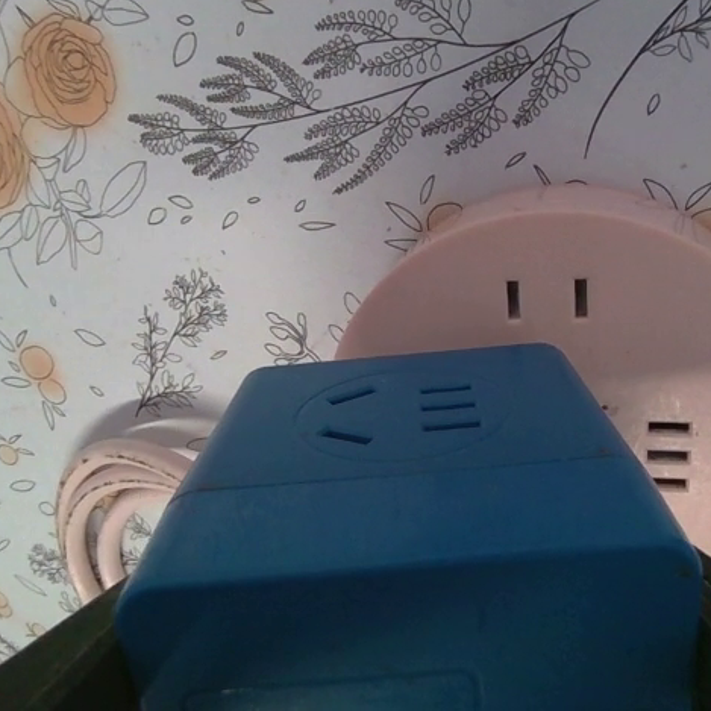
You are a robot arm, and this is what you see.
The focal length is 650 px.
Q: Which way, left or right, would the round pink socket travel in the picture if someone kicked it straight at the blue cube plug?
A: Left
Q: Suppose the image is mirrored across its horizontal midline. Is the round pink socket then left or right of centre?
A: Right
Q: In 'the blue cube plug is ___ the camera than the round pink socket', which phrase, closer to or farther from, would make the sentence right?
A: Closer to
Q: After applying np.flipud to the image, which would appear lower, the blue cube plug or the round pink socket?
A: The round pink socket
